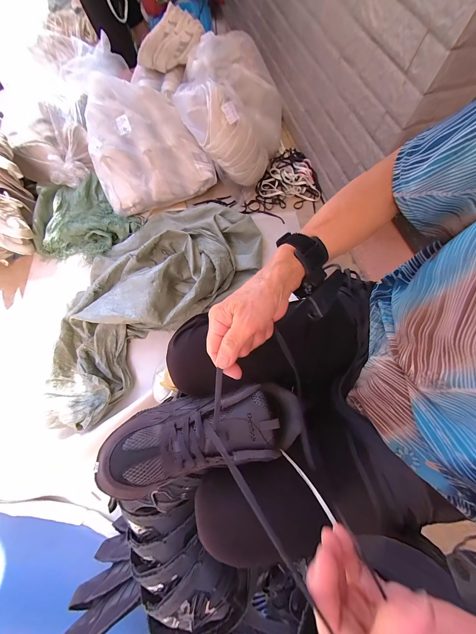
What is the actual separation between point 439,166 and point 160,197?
87.0 centimetres

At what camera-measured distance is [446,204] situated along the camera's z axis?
0.236m

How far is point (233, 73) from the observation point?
802 mm

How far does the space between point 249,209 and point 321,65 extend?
18.74 inches

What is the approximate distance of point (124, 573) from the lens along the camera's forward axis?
1.543 ft

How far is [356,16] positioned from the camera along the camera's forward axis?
58.5 cm

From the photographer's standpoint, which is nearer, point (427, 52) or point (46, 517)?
point (427, 52)

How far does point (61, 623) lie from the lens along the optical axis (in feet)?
1.771

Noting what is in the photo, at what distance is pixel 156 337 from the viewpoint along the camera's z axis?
0.766 metres

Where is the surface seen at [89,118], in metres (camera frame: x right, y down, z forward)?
(-0.516, -0.687, 0.799)

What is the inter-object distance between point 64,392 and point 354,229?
829 millimetres

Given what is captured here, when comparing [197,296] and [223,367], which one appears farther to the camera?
[197,296]

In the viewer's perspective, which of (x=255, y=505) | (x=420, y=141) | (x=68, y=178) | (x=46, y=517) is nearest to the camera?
(x=255, y=505)

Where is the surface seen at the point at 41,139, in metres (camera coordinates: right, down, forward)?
(-0.748, -0.674, 0.877)

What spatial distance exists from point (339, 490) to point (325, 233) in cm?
31.1

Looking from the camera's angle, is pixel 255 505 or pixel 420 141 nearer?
pixel 255 505

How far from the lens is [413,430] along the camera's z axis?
285mm

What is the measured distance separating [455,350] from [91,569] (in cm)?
88.3

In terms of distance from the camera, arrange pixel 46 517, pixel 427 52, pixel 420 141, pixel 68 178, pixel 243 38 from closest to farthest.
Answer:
1. pixel 420 141
2. pixel 427 52
3. pixel 46 517
4. pixel 243 38
5. pixel 68 178

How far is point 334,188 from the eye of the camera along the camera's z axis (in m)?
0.828

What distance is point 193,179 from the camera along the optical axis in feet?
2.903

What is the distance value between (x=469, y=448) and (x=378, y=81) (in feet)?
2.550

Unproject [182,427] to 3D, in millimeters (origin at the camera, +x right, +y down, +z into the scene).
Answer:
(-67, 132, 276)
